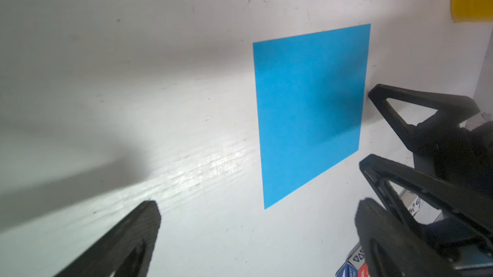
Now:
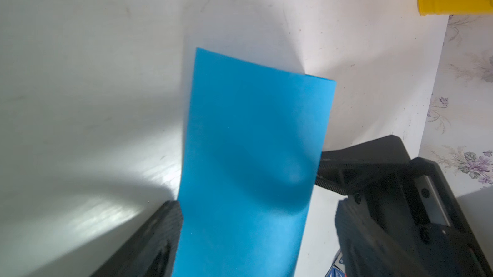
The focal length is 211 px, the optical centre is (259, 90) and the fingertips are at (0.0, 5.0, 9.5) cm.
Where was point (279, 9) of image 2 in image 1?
[304, 11]
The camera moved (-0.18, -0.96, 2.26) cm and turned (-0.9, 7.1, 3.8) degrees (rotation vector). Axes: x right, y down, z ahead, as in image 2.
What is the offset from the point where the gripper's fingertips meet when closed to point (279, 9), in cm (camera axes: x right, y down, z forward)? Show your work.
Same point in image 1: (304, 11)
Lens distortion: small
Without the rotation = (304, 11) rotated by (0.9, -7.1, -3.8) degrees = (272, 7)
Disparity in x = 272 - 279 = -7 px, too small to triangulate
Depth ≈ 10.5 cm
Right of the camera ≈ 1.0 cm
Down from the camera ≈ -3.8 cm
Offset = (right, down, depth) - fingertips = (1.0, -3.8, 10.5) - (0.0, 5.0, 9.5) = (1.0, -8.8, 1.0) cm
Would closing now pinch that exact spot? no
